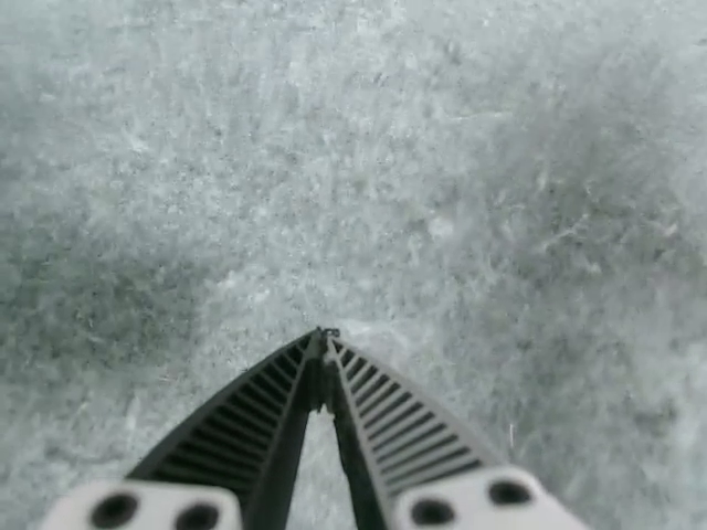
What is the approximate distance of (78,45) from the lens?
0.219 m

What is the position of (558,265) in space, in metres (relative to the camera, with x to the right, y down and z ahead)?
(0.091, 0.001, 0.224)

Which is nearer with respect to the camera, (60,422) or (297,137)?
(60,422)

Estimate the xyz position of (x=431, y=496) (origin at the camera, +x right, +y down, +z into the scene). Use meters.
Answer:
(0.011, 0.034, 0.072)

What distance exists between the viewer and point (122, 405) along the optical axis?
17.9 cm

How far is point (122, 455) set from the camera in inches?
6.88

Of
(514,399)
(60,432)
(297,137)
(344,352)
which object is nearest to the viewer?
(344,352)

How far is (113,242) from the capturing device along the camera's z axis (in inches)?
7.73

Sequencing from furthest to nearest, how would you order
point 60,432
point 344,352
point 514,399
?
point 514,399, point 60,432, point 344,352

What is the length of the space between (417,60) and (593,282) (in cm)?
13.4

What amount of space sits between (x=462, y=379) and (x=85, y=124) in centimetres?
18.8

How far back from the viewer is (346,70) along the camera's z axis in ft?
0.781

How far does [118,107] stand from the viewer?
0.214 meters

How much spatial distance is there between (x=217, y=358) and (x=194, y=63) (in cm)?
13.3

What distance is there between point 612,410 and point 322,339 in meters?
0.146

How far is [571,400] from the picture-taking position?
0.677ft

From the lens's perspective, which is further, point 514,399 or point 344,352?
point 514,399

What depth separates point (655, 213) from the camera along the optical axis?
0.791 ft

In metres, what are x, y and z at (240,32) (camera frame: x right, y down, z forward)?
(-0.054, -0.108, 0.235)

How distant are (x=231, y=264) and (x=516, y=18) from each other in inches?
7.79

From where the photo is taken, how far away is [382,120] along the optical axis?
0.764ft

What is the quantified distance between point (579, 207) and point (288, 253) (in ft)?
0.452

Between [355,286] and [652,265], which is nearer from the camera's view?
[355,286]
